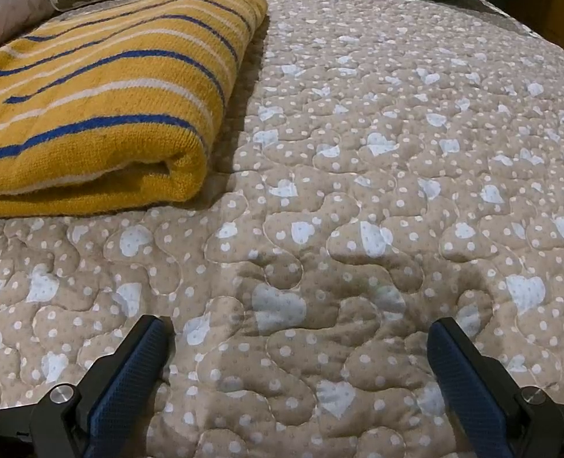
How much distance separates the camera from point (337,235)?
Roughly 14.4 cm.
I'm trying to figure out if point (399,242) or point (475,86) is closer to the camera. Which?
Point (399,242).
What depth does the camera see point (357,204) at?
Roughly 15.5 cm.
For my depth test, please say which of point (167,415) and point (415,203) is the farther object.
Point (415,203).
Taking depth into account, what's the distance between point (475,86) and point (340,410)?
Roughly 26.0 cm.
